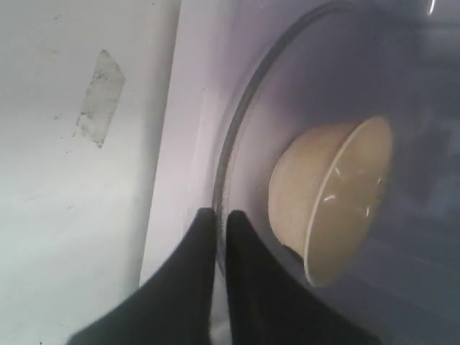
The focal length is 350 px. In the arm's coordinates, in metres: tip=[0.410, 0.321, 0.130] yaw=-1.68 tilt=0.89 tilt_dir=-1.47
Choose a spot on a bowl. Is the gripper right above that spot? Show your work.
Bowl: at (338, 195)
Spot straight below the gripper: (51, 183)
Gap right in the picture ≈ 0.189 m
Gap up in the picture ≈ -0.031 m
Picture right, in the arm's axes = (cos(yaw), sin(yaw)) = (cos(-1.68), sin(-1.68)) = (-0.109, -0.994)
Picture up, in the arm's axes = (-sin(yaw), cos(yaw)) = (0.994, -0.109)
Move = gap right * picture right + gap up * picture up = 0.189 * (-0.109, -0.994) + (-0.031) * (0.994, -0.109) = (-0.051, -0.184) m
Target = tip + move = (0.410, 0.321) + (-0.051, -0.184) = (0.359, 0.137) m
Length of the move = sqrt((-0.051)^2 + (-0.184)^2) = 0.191 m
Lined up (within 0.02 m)? 0.191 >= 0.02, so no
